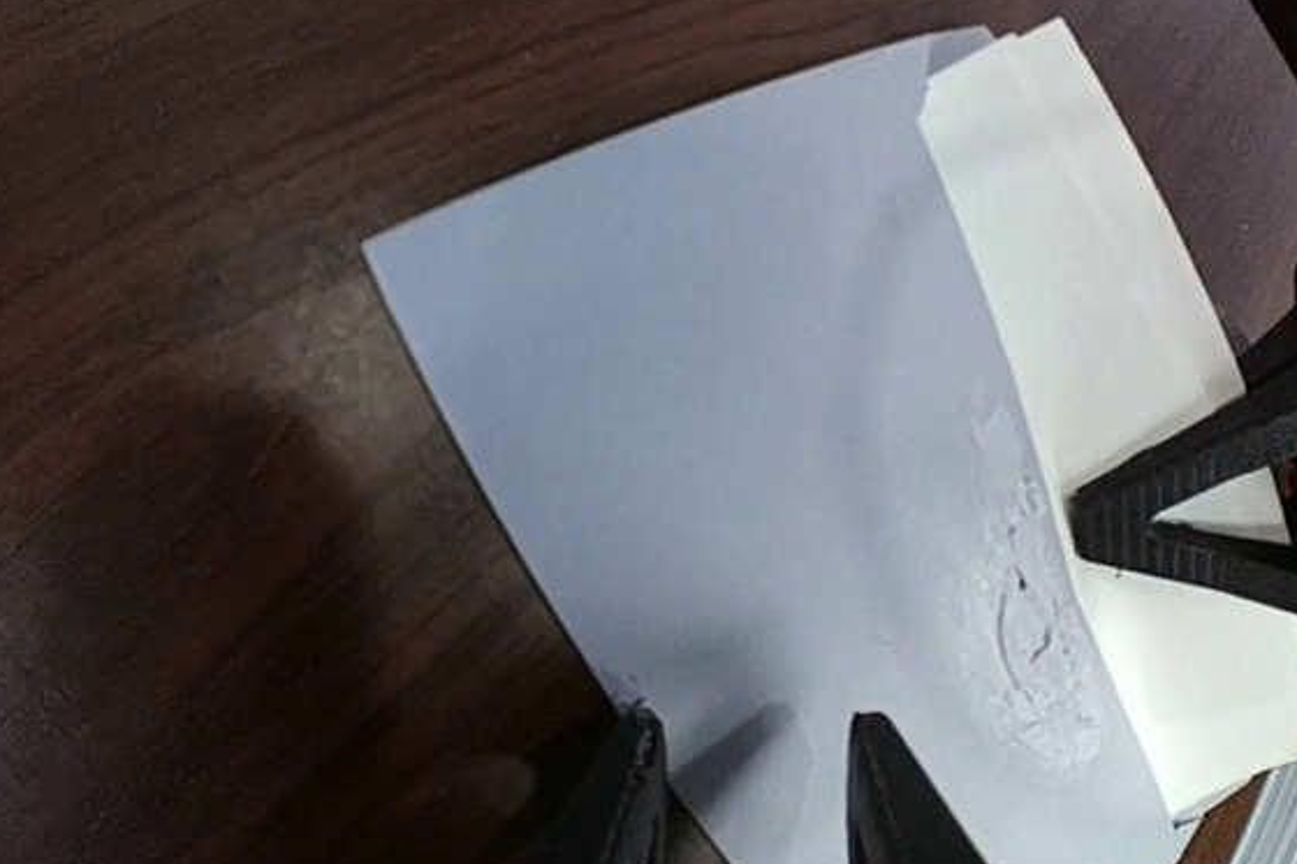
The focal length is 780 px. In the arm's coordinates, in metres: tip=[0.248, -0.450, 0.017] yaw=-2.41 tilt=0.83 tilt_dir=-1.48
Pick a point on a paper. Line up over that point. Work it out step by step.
Paper: pixel (707, 348)
Going straight down, the gripper lands at: (722, 732)
Offset right in the picture ≈ -0.004 m
Offset up in the picture ≈ 0.054 m
Picture right, in the arm's axes = (cos(yaw), sin(yaw)) = (cos(-2.41), sin(-2.41)) = (-0.744, -0.668)
Picture up, in the arm's axes = (-sin(yaw), cos(yaw)) = (0.668, -0.744)
Move = offset right × picture right + offset up × picture up = -0.004 × (-0.744, -0.668) + 0.054 × (0.668, -0.744) = (0.039, -0.038) m
New position = tip + move = (0.248, -0.450) + (0.039, -0.038) = (0.287, -0.488) m
Length of the move = √(0.039² + (-0.038)²) = 0.054 m
Lined up before moving (within 0.02 m)? 0.054 ≥ 0.02, so no
